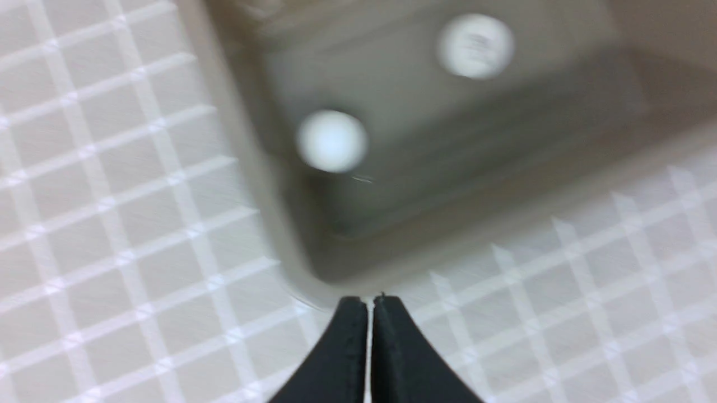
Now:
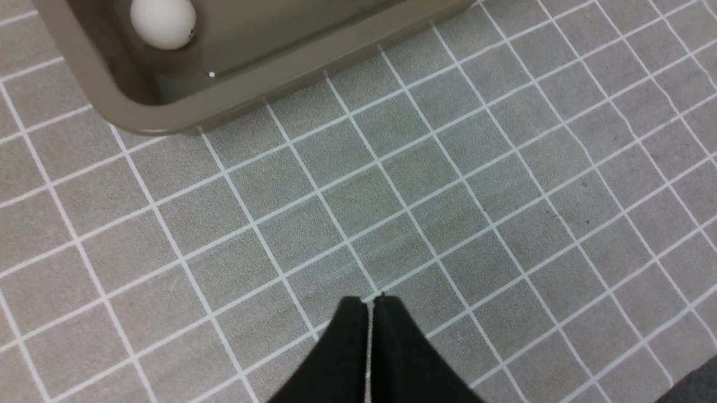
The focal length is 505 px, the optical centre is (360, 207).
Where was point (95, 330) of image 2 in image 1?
out of view
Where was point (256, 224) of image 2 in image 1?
hidden
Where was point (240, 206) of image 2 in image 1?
hidden
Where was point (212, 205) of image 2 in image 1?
hidden
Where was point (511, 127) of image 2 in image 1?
[649, 247]
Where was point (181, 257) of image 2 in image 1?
hidden
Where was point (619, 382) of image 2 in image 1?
out of view
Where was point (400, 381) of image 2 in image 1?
on the gripper
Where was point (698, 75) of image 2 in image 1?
out of view
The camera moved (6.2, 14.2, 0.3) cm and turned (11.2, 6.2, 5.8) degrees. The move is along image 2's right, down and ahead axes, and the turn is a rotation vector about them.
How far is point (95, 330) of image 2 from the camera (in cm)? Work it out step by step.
In image 1: out of view, so can't triangulate
Depth by eye ≈ 28.9 cm
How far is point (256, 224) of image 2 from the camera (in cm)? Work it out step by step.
In image 1: hidden, so can't triangulate
Depth by eye ≈ 32.2 cm
